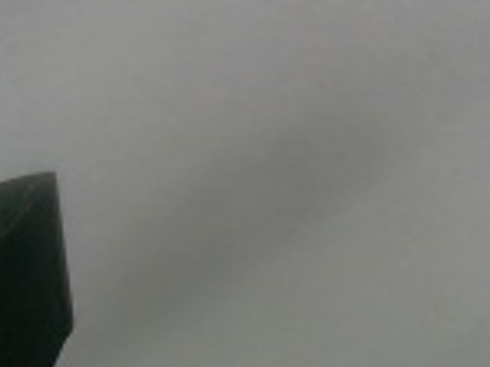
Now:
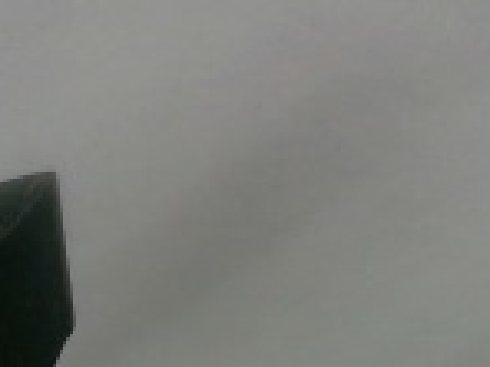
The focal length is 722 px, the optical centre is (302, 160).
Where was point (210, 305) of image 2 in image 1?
[224, 292]
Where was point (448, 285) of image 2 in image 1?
[477, 270]
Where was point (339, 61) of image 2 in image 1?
[365, 30]
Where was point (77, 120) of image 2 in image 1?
[82, 93]
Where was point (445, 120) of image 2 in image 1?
[476, 94]
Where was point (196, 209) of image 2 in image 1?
[211, 190]
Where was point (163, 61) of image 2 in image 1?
[176, 29]
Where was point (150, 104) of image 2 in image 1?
[161, 75]
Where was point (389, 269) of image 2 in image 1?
[415, 253]
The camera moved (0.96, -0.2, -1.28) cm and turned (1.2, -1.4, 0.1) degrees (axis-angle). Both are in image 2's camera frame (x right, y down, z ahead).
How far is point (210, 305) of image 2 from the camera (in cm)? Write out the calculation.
Same point in image 1: (224, 292)
Lens distortion: small
Corrected for the turn = (224, 292) rotated by (-1.2, 1.4, -0.1) degrees = (242, 307)
Shift in x = 242 − 210 = 32 px
Pixels from centre = 242 − 302 = -60 px
Depth = (focal length × move right − pixels from centre × move ahead) / shift = (722 × 0.96 − (-60) × (-1.28)) / 32 = (693.12 − 76.8) / 32 = 616.32 / 32 = 19.3 cm
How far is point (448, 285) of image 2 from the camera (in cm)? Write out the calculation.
Same point in image 1: (477, 270)
Lens distortion: small
Corrected for the turn = (477, 270) rotated by (-1.2, 1.4, -0.1) degrees = (497, 286)
Shift in x = 497 − 448 = 49 px
Pixels from centre = 497 − 302 = 195 px
Depth = (focal length × move right − pixels from centre × move ahead) / shift = (722 × 0.96 − 195 × (-1.28)) / 49 = (693.12 − (-249.6)) / 49 = 942.72 / 49 = 19.2 cm
